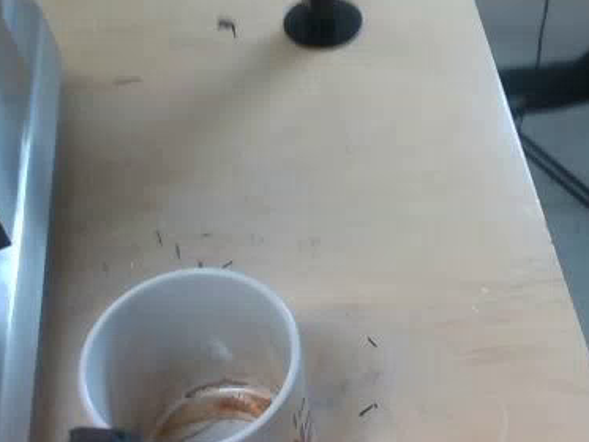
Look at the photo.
- the mug at [196, 389] → the surface at [430, 400] length: 10.8 cm
- the mug at [196, 389] camera distance: 43.6 cm
- range delta the surface at [319, 24] minus the surface at [491, 327]: 14.5 cm
- camera range to the surface at [430, 400]: 44.2 cm
- the surface at [269, 190] distance from lens: 53.5 cm
- the surface at [5, 52] distance from viewpoint: 49.4 cm
- the surface at [491, 327] distance from the surface at [5, 52]: 27.5 cm
